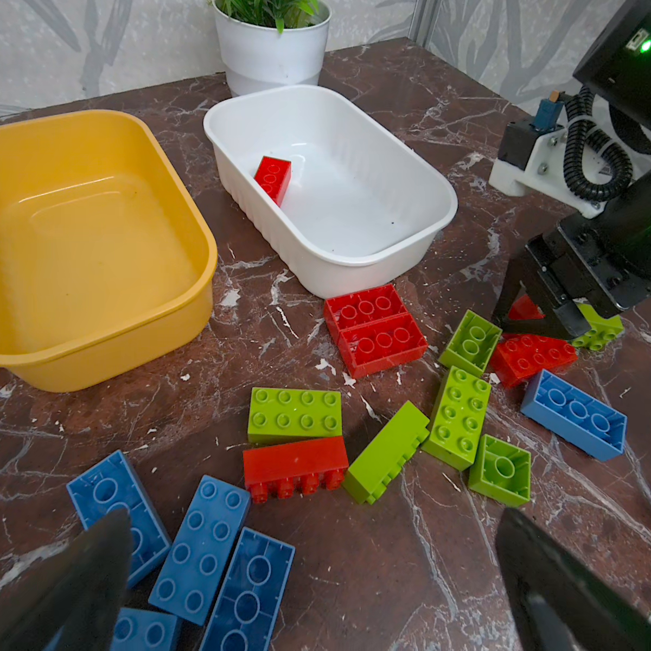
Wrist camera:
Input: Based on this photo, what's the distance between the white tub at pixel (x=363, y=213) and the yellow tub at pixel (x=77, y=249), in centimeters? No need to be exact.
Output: ~28 centimeters.
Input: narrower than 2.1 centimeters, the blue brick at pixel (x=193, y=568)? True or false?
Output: False.
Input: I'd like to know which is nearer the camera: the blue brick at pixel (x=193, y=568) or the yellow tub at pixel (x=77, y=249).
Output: The blue brick.
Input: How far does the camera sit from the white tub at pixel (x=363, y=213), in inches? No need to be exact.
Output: ~16 inches.
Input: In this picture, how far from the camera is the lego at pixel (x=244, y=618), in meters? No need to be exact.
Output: ~0.19 meters.
